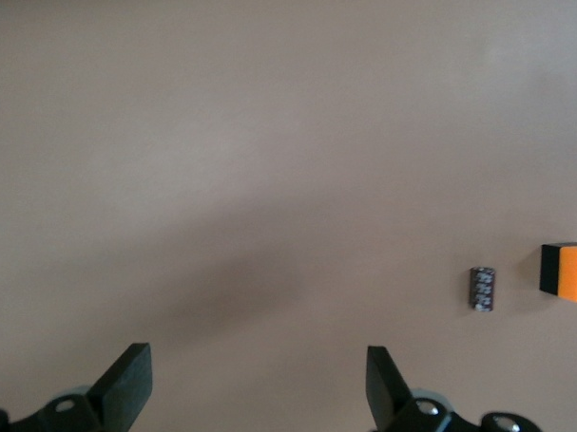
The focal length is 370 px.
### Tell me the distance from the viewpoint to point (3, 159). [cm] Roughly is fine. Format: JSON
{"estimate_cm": 41}

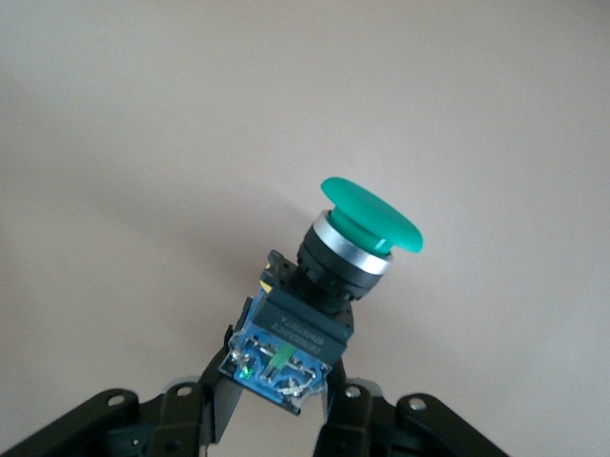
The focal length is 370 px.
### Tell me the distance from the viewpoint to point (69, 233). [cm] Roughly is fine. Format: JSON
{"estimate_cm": 31}

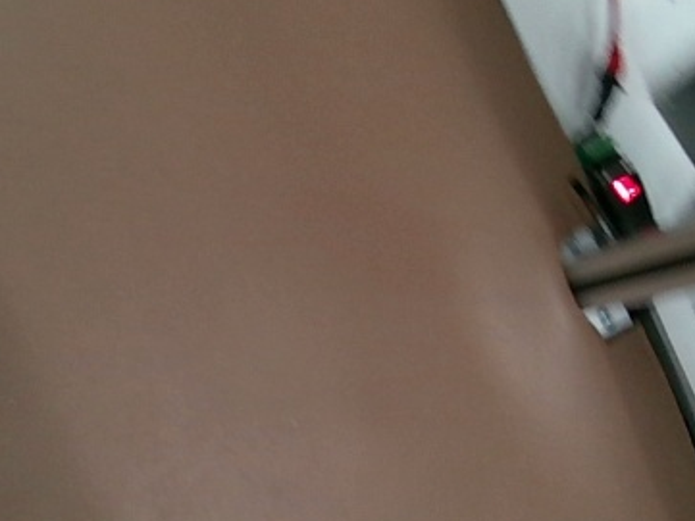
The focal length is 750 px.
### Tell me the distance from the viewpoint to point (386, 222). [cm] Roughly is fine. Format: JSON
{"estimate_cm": 51}

